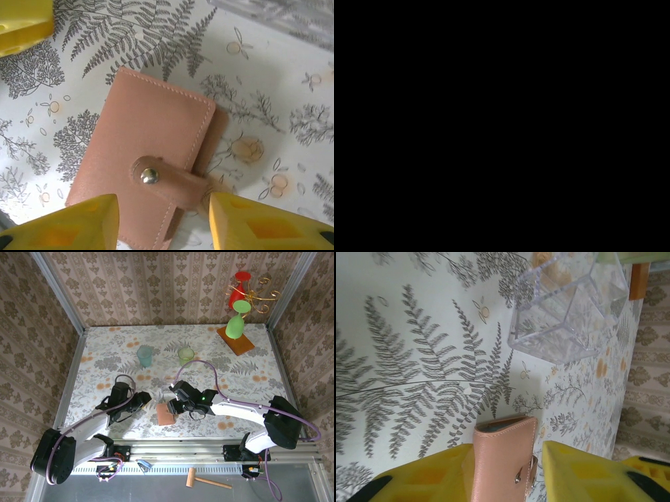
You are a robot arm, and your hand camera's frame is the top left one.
Please say distance from gripper finger tip until the tan leather card holder at pixel (139, 140).
[A] 0.043 m
[B] 0.073 m
[B] 0.073 m
